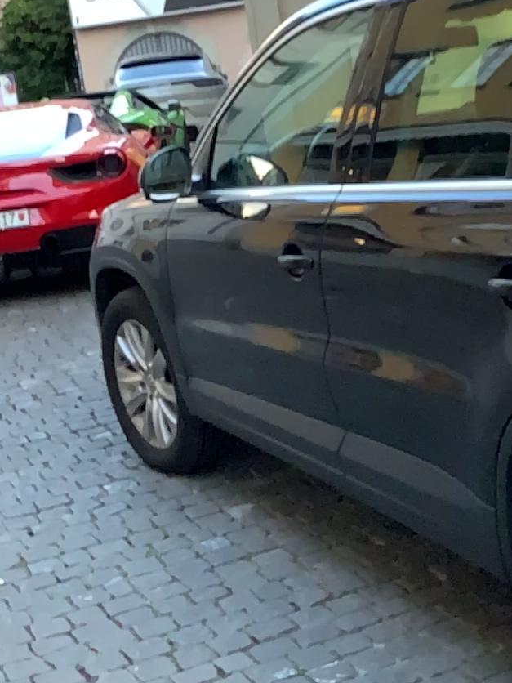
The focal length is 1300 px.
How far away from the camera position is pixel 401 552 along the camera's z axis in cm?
371

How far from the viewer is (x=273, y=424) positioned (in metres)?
3.60

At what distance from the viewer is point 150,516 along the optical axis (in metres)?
4.22

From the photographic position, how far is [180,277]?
391 cm

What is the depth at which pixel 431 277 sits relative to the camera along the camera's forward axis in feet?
8.75

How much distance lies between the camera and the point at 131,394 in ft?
15.0

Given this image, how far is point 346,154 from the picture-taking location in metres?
3.04

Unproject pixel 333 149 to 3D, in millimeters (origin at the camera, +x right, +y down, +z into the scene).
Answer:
(185, -459, 3065)

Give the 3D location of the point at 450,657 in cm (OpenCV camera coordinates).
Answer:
(46, 74, 307)

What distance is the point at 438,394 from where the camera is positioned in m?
2.73

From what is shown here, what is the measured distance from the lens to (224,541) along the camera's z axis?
156 inches
